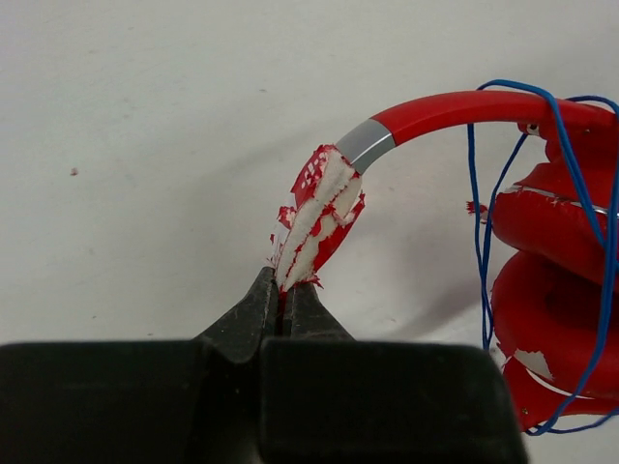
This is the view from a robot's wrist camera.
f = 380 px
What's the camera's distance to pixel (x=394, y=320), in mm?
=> 288
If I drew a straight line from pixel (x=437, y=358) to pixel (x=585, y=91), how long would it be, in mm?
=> 353
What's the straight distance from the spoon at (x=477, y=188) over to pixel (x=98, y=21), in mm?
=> can't see any spoon
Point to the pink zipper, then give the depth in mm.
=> no pink zipper visible
